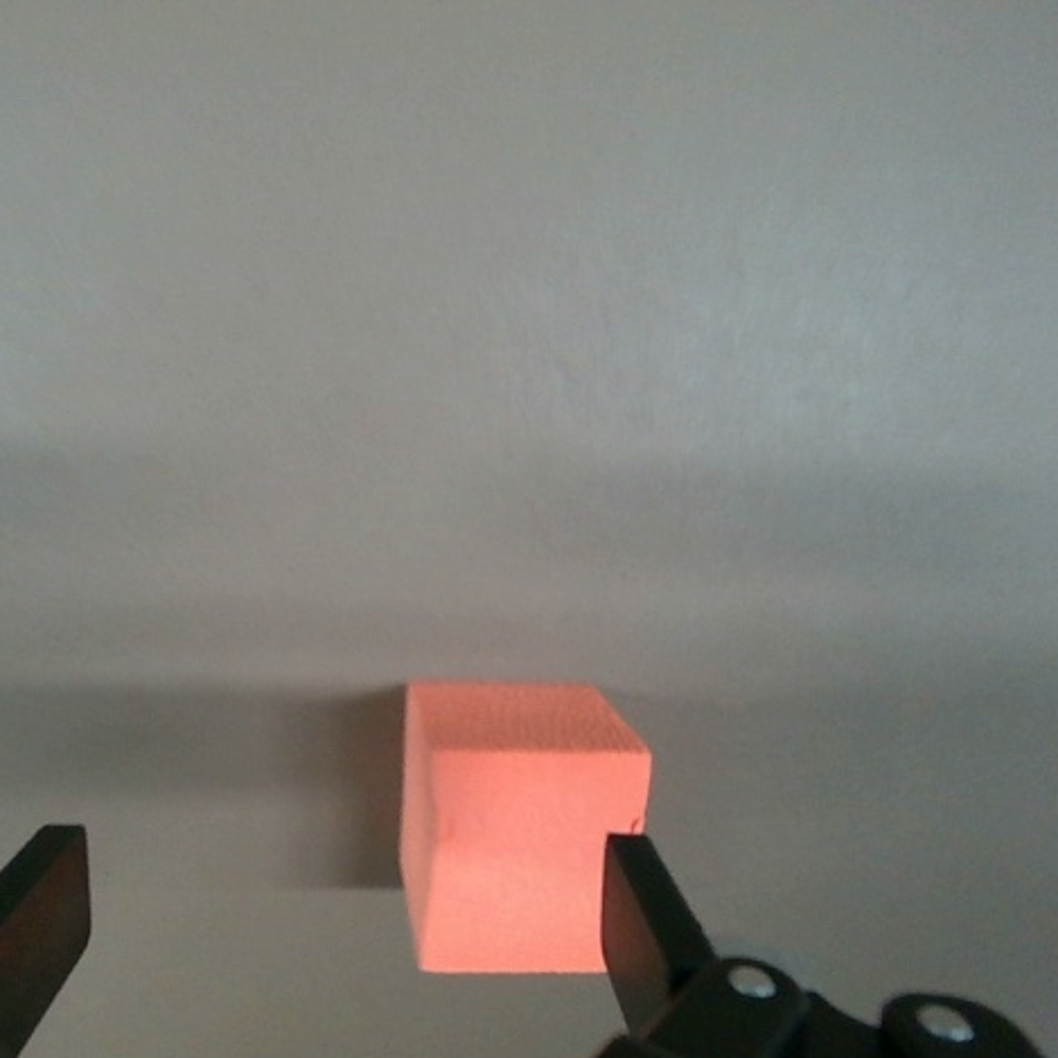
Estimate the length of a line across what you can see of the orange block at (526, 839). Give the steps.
Real span: about 7.9 cm
Endpoints: (526, 684), (526, 971)
Span in pixels = 971 - 684 = 287 px
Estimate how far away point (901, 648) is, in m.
0.281
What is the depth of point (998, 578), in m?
0.280
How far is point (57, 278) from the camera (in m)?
0.248
